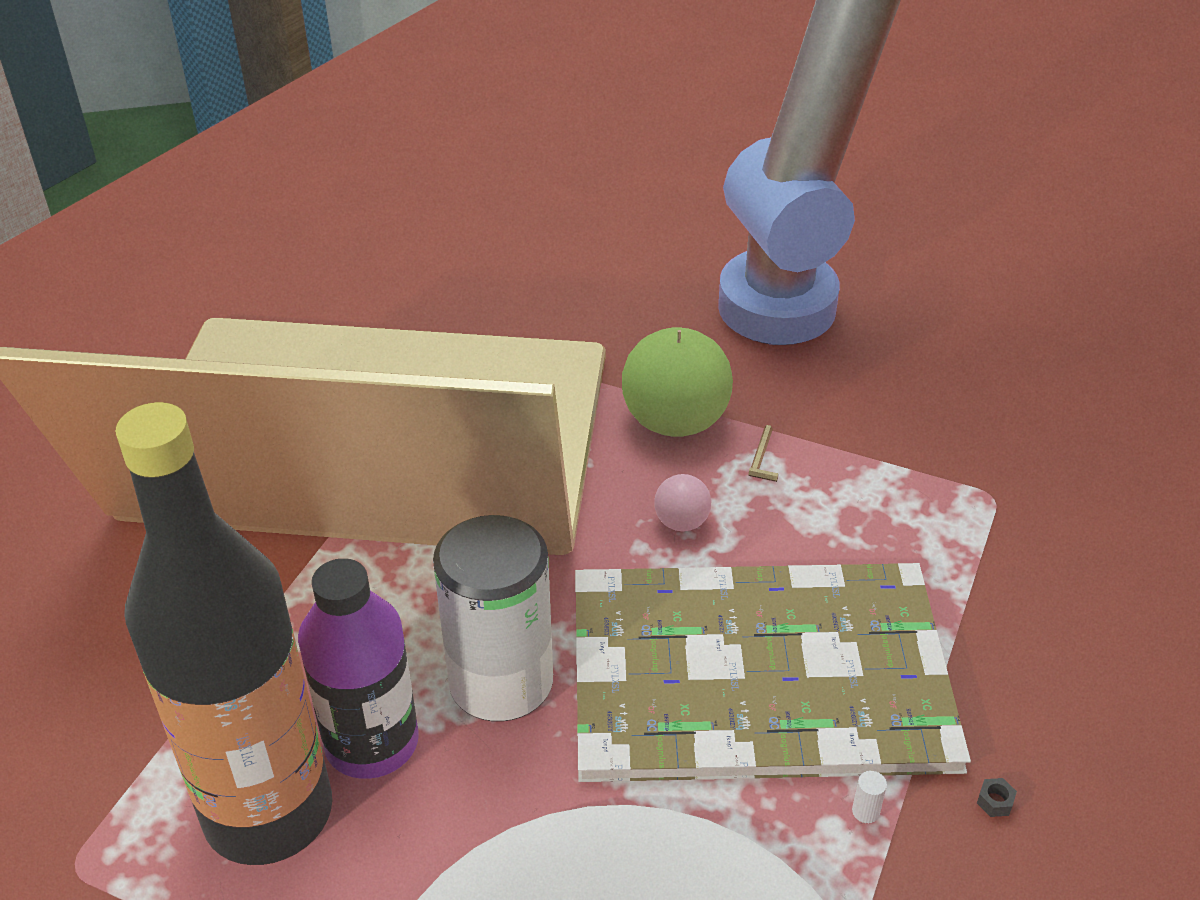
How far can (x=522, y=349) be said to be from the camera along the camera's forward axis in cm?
109.9

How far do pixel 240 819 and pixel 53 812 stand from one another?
13.9 cm

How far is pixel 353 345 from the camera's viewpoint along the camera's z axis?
1.103 m

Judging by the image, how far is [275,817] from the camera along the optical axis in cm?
75.3

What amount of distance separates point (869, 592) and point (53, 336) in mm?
693

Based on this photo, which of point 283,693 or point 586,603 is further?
point 586,603

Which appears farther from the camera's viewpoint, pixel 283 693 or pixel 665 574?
pixel 665 574

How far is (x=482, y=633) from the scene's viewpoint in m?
0.788

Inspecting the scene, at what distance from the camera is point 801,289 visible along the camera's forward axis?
1109 mm

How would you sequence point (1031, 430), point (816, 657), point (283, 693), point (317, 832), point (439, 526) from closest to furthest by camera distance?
point (283, 693) < point (317, 832) < point (816, 657) < point (439, 526) < point (1031, 430)

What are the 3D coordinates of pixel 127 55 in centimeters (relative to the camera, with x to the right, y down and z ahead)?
(-106.8, -89.2, 311.2)

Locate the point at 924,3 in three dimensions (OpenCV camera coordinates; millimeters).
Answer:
(372, -512, 1578)

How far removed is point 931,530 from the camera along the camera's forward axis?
96.8 centimetres

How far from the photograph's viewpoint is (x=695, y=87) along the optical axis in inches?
56.54

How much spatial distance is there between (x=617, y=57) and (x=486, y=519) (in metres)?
0.825

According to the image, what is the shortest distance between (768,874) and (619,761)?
0.110 metres

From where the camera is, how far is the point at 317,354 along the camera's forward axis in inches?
43.11
